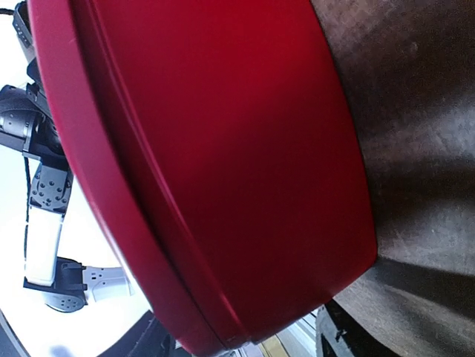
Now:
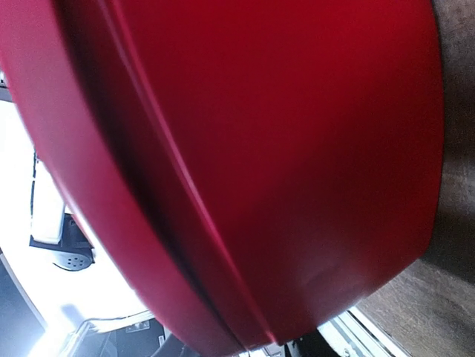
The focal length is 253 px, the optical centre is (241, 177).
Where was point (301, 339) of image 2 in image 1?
on the gripper
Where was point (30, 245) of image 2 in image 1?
[24, 286]
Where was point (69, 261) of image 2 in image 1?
[62, 302]
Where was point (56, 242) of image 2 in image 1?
[49, 284]
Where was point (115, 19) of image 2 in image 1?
on the gripper
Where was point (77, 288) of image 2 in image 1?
[69, 330]
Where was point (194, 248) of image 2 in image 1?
on the gripper
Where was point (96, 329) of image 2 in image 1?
out of view
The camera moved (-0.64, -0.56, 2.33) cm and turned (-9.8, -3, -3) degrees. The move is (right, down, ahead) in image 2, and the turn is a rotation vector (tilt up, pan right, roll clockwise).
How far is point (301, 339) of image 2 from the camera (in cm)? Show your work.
Same point in image 1: it moves with the camera, so can't triangulate
Depth ≈ 6.3 cm
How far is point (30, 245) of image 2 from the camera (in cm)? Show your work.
Same point in image 1: (24, 286)
Lens distortion: too large to triangulate
Depth ≈ 30.3 cm
